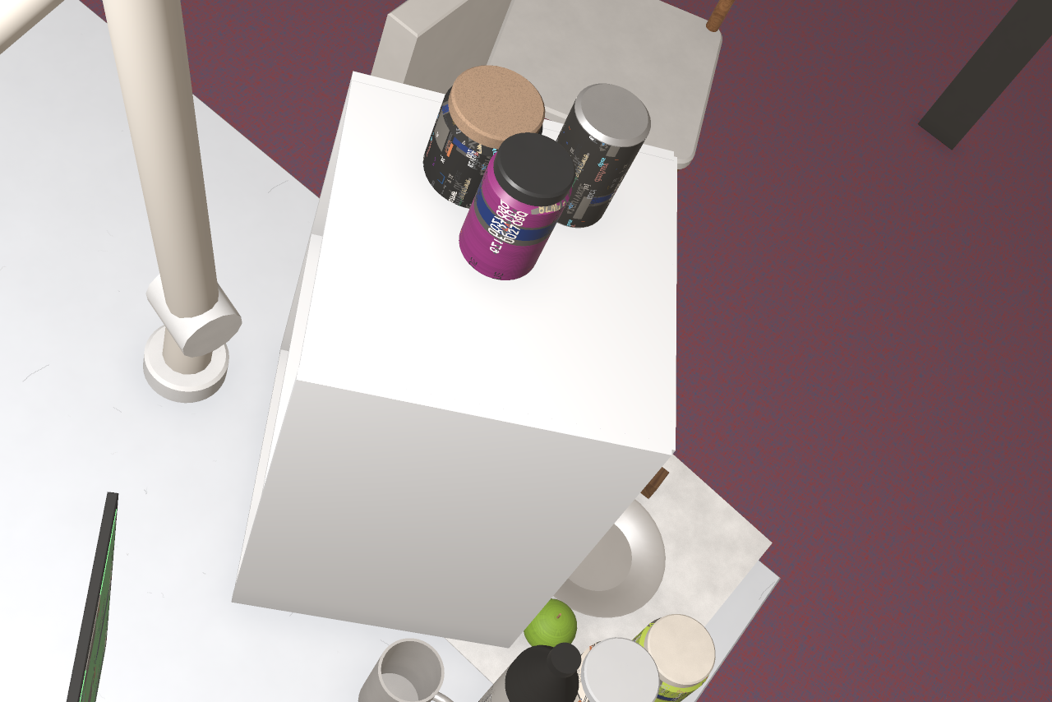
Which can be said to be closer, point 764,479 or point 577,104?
point 577,104

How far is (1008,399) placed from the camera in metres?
3.156

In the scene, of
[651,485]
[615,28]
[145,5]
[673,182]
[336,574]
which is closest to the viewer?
[145,5]

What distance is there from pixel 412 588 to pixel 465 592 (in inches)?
2.13

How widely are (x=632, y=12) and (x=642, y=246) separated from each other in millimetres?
1698

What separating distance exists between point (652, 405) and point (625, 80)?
1.668 m

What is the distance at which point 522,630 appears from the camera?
1.441m

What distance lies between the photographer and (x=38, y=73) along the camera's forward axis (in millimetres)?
1703

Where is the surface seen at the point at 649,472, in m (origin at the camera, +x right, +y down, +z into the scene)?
(0.103, 0.101, 1.119)

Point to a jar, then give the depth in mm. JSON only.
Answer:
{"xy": [517, 205], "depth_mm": 1045}

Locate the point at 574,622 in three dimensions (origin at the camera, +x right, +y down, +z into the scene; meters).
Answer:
(0.054, 0.298, 1.477)

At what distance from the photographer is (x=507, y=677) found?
132.2cm

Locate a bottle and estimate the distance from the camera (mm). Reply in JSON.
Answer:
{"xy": [539, 676], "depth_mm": 1283}

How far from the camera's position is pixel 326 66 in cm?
307.9

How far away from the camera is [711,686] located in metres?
2.567

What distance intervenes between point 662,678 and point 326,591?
365 millimetres

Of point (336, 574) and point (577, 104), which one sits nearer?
point (577, 104)

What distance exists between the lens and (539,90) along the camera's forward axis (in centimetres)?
259.2

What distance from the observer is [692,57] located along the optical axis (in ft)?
9.060
